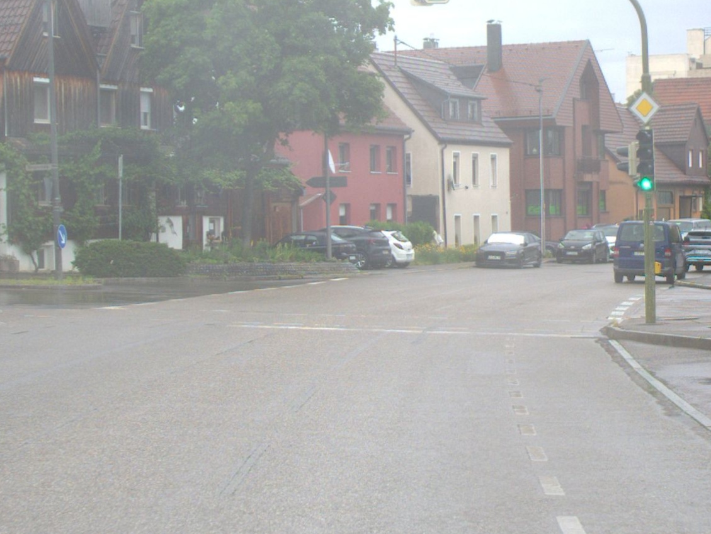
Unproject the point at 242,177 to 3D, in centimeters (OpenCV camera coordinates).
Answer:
(-389, -307, 7465)

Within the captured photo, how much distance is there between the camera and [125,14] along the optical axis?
68671 millimetres

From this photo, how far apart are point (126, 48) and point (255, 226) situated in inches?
434

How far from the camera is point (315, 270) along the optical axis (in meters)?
66.2

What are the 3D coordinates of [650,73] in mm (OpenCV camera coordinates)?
(5141, -3341, 37610)

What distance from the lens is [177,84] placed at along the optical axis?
65.5 meters

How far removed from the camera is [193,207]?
238 feet

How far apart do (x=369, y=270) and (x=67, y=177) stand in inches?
420

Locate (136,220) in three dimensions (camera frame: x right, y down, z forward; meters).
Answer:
(-6.98, -1.48, 68.74)

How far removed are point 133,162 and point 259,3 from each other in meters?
7.42

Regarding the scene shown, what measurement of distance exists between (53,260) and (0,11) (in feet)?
25.0

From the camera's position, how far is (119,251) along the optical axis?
6209 centimetres

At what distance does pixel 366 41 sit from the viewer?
66.5 m

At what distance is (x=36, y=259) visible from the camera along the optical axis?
64.0 m

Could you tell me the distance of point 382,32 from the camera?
6823 cm

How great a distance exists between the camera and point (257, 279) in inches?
2506

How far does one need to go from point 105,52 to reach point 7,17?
3.86 metres

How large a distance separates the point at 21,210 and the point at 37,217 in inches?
19.5
